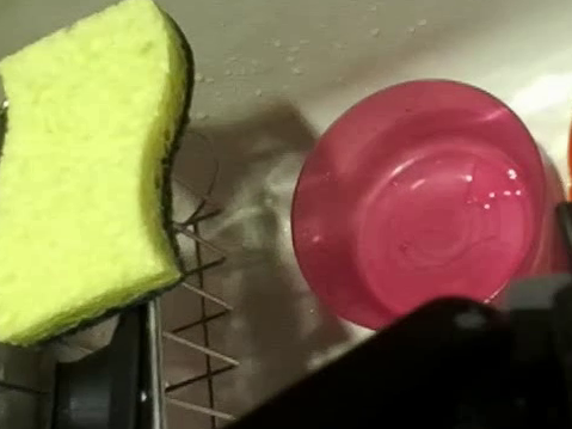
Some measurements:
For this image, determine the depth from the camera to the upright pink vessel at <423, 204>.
17.1 in
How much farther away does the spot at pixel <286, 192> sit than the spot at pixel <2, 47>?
3.6 in
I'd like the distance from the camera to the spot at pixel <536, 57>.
17.1 in
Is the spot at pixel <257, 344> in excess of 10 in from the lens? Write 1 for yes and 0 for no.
1
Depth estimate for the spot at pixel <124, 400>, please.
11.8 in
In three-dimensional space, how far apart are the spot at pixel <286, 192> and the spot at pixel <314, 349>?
3.5 in
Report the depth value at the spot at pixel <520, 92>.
17.2 in
